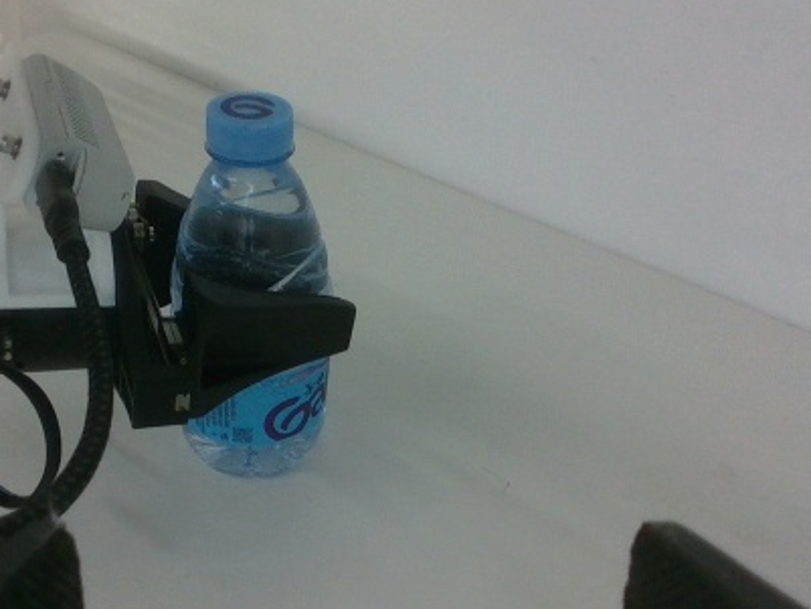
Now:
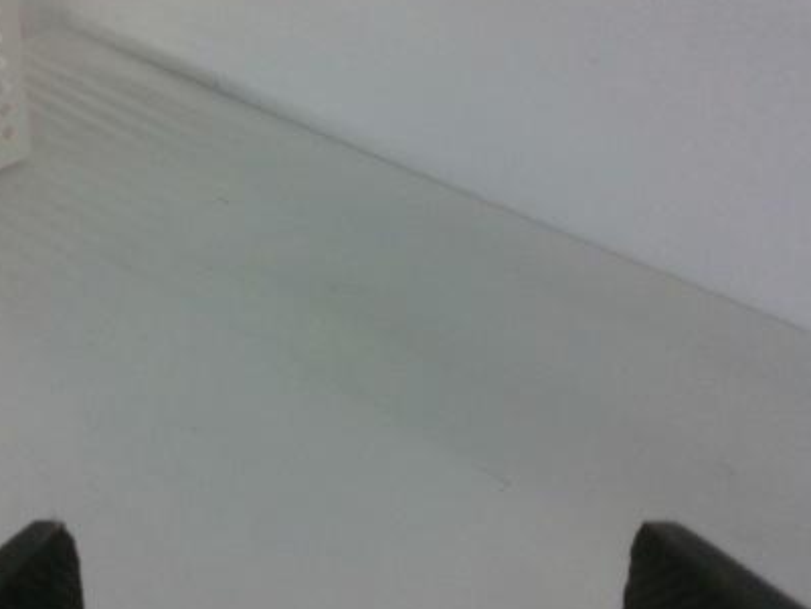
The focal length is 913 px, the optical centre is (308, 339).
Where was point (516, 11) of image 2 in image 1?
[517, 10]
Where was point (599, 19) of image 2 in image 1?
[600, 17]
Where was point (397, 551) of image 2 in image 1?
[398, 550]
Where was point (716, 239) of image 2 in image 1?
[718, 238]
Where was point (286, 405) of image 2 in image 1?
hidden
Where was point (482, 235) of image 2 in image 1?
[483, 235]
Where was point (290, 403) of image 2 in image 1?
hidden
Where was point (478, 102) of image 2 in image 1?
[479, 101]
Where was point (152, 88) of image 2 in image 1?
[152, 88]
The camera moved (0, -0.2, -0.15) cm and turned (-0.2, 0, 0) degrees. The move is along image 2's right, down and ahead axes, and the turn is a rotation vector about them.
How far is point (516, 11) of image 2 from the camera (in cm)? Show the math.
Same point in image 1: (517, 10)
Lens distortion: small
Corrected for the turn = (517, 10) rotated by (0.2, 0, 0) degrees = (517, 6)
Shift in y = 6 - 11 = -5 px, too small to triangulate
Depth ~ 54.3 cm
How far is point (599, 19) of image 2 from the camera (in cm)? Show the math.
Same point in image 1: (600, 17)
Lens distortion: small
Corrected for the turn = (600, 17) rotated by (0.2, 0, 0) degrees = (600, 13)
Shift in y = 13 - 19 = -6 px, too small to triangulate
Depth ~ 51.3 cm
